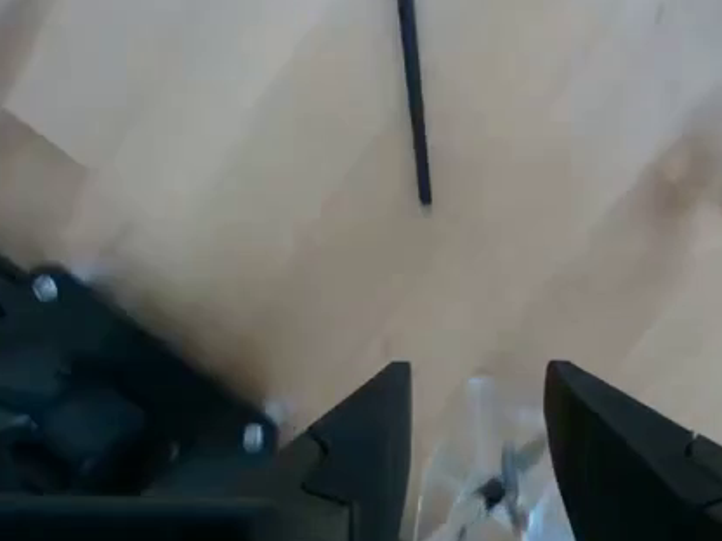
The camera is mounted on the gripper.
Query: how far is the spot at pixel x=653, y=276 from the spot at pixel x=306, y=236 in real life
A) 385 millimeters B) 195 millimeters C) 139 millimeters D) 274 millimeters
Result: C
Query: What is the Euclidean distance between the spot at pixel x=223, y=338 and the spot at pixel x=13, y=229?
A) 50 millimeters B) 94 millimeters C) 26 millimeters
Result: B
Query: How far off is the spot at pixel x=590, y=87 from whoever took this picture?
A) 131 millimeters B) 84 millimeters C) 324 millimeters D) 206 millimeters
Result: D
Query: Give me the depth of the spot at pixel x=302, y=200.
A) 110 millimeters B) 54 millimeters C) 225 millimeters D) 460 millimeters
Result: C
